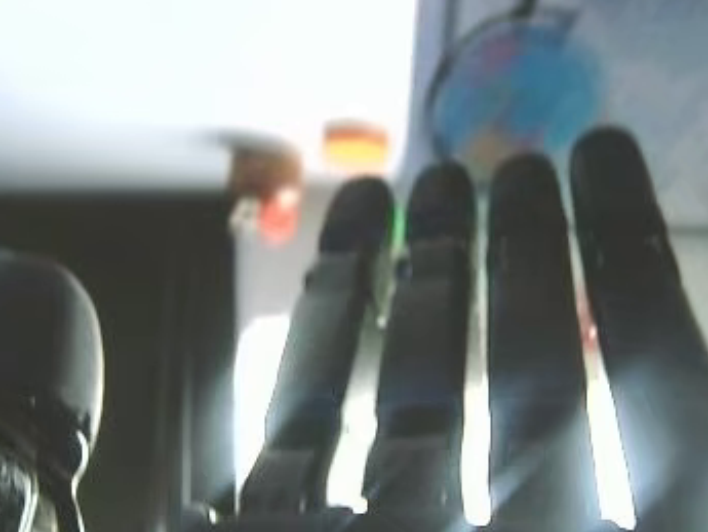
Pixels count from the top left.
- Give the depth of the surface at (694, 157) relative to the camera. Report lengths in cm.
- ~20.6 cm
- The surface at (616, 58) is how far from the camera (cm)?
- ~21.6 cm
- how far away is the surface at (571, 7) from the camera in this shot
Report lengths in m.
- ~0.223 m
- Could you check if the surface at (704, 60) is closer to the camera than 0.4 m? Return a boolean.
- true
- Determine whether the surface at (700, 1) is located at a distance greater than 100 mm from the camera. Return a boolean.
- true
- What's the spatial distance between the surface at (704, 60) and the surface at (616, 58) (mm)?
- ~25 mm
